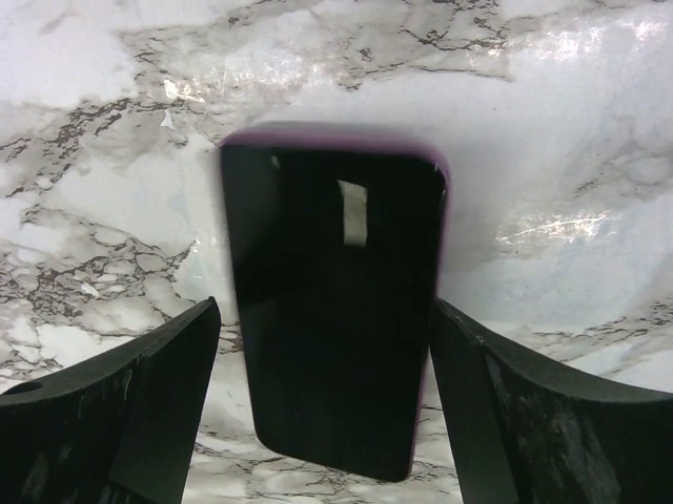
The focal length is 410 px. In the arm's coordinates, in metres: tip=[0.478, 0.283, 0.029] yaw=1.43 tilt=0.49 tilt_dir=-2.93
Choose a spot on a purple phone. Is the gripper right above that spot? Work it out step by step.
Purple phone: at (334, 209)
Spot straight below the gripper: (322, 308)
Offset right in the picture: about 0.006 m
Offset up in the picture: about 0.039 m
Picture right, in the arm's axes = (cos(yaw), sin(yaw)) = (cos(1.43), sin(1.43)) = (0.140, 0.990)
Picture up, in the arm's axes = (-sin(yaw), cos(yaw)) = (-0.990, 0.140)
Move = offset right * picture right + offset up * picture up = 0.006 * (0.140, 0.990) + 0.039 * (-0.990, 0.140) = (-0.038, 0.011) m
Target = tip + move = (0.478, 0.283) + (-0.038, 0.011) = (0.440, 0.294) m
Length of the move = sqrt((-0.038)^2 + 0.011^2) = 0.040 m
Lined up (within 0.02 m)? 0.040 >= 0.02, so no
